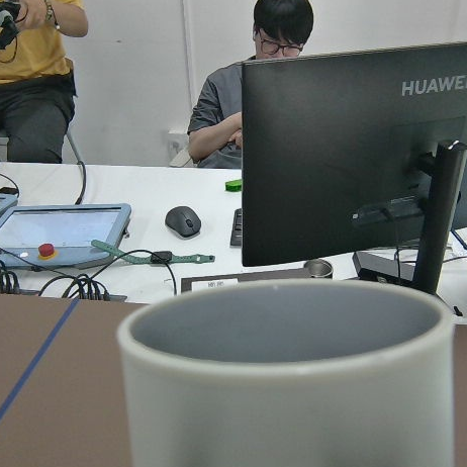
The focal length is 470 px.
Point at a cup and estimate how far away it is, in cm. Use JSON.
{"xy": [294, 375], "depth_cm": 10.7}
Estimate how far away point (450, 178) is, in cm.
62.6
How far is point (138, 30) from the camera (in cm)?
236.2
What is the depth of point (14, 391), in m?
0.586
